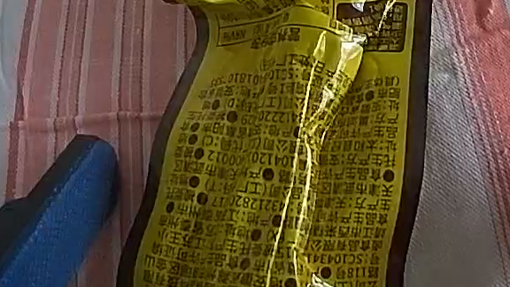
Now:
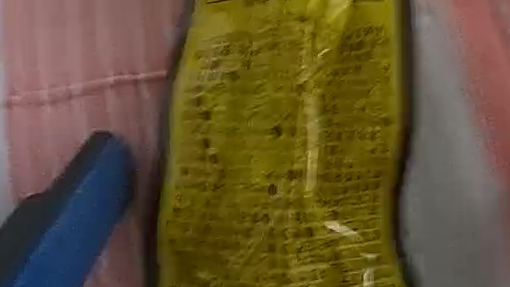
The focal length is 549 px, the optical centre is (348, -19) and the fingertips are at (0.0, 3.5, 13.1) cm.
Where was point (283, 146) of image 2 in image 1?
[272, 191]
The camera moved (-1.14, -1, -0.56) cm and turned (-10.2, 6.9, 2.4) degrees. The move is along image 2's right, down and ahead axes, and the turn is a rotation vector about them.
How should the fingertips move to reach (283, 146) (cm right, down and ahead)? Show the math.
In image 1: (272, 191)
Lens distortion: significant, but it mostly cancels in the depth
Without the rotation = (272, 191) rotated by (10.2, -6.9, -2.4) degrees = (215, 93)
Parallax in x = 215 − 283 = -68 px
Pixels from centre = 215 − 348 = -133 px
Depth = (focal length × move right − pixels from centre × move ahead) ÷ parallax = (549 × (-1.14) − (-133) × (-0.56)) ÷ (-68) = (-625.86 − 74.48) ÷ (-68) = -700.34 ÷ (-68) = 10.3 cm
Right of the camera = (x − centre x) × depth ÷ focal length = (283 − 348) × 10.3 ÷ 549 = -1.2 cm
Down from the camera = (y − centre y) × depth ÷ focal length = (146 − (-19)) × 10.3 ÷ 549 = 3.1 cm
From the fingertips = (right, down, depth) − fingertips = (-1.2, 3.1, 10.3) − (0.0, 3.5, 13.1) = (-1.2, -0.4, -2.8) cm
Between the fingers? maybe
